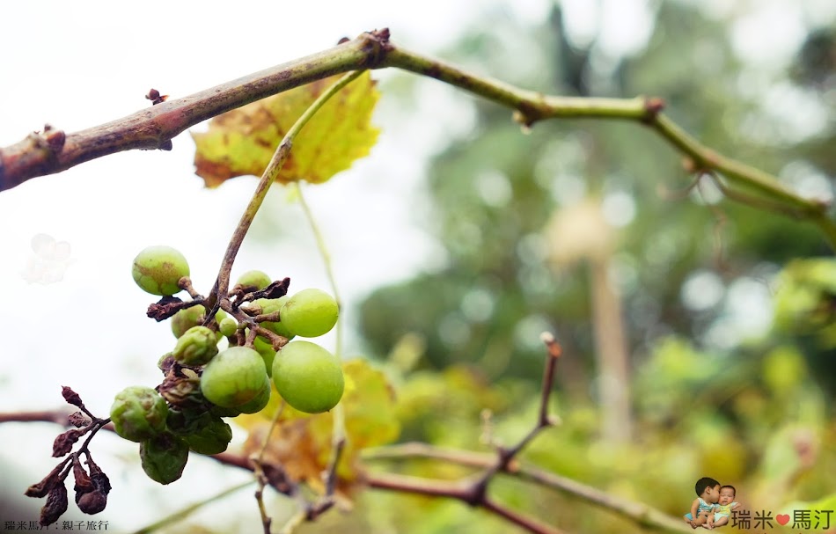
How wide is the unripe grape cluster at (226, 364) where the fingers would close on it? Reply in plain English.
Approximately 57 millimeters.
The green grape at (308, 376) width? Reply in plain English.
The green grape at (308, 376): about 18 millimeters.
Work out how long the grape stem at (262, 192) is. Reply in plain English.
Best guess, 66 millimeters.
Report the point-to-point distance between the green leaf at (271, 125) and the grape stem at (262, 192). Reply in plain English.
About 85 millimeters apart.
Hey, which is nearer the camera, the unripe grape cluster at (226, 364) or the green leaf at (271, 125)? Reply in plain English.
Looks like the unripe grape cluster.
